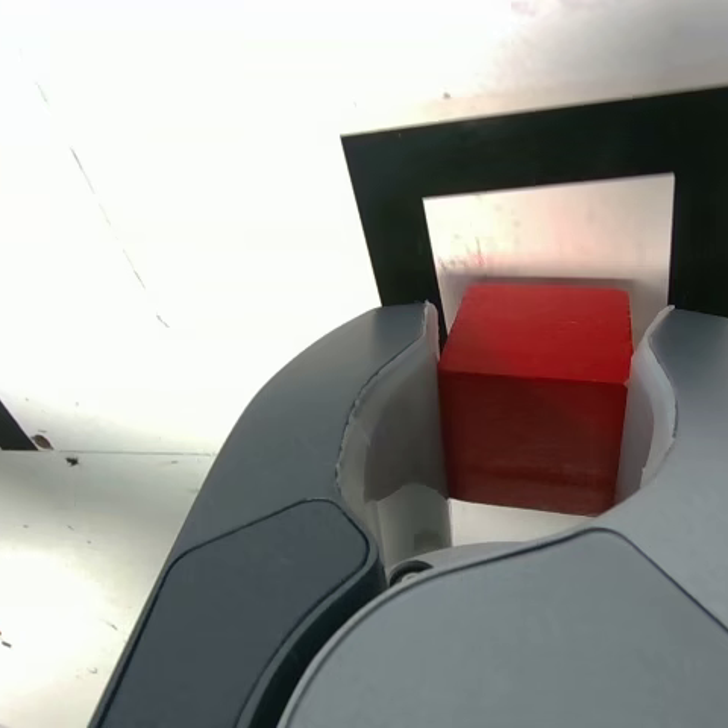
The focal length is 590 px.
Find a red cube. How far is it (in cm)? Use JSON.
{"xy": [536, 396], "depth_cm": 11.6}
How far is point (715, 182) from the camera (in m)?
0.137
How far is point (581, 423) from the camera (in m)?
0.117
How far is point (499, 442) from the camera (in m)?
0.124
